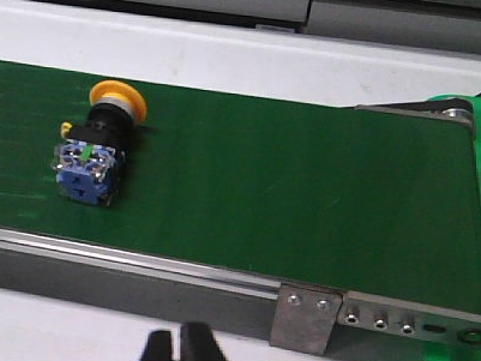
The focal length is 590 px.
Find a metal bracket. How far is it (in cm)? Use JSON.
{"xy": [306, 310], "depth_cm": 32.5}
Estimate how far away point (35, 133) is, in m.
0.388
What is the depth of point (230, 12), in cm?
58.1
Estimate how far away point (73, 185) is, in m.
0.341
